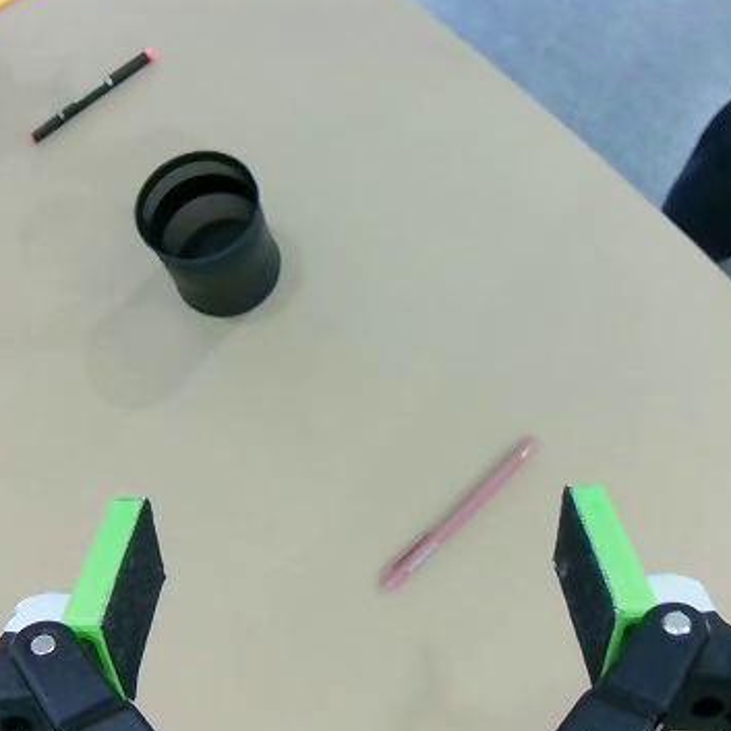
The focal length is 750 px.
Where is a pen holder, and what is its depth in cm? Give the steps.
Position in the image: (195, 208)
Endpoints: (167, 162), (260, 301)
Apparent span = √((260 − 167)² + (301 − 162)²) = 167 px
Real span ≈ 12.0 cm
Distance from the camera = focal length × real span ÷ apparent span = 750 × 12.0 ÷ 167 = 53.9 cm
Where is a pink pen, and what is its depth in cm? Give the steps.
Position in the image: (398, 570)
Endpoints: (384, 586), (535, 442)
Apparent span = √((535 − 384)² + (586 − 442)²) = 209 px
Real span ≈ 14.0 cm
Distance from the camera = focal length × real span ÷ apparent span = 750 × 14.0 ÷ 209 = 50.2 cm
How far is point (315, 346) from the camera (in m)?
0.54
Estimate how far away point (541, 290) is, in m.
0.54
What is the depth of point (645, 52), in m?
1.75
